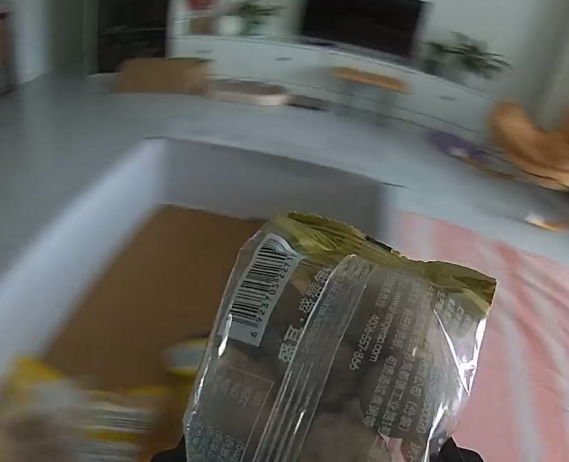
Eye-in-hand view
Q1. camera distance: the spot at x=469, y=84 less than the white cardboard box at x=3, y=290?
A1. Nope

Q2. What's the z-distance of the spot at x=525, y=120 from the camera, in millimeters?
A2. It's 1816 millimeters away.

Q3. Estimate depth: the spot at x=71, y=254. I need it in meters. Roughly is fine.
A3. It's about 0.32 meters away.

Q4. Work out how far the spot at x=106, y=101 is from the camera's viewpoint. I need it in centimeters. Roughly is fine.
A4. Maybe 242 centimeters.

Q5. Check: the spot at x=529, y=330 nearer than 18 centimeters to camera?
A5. Nope

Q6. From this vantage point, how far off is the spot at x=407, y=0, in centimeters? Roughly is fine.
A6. Roughly 226 centimeters.

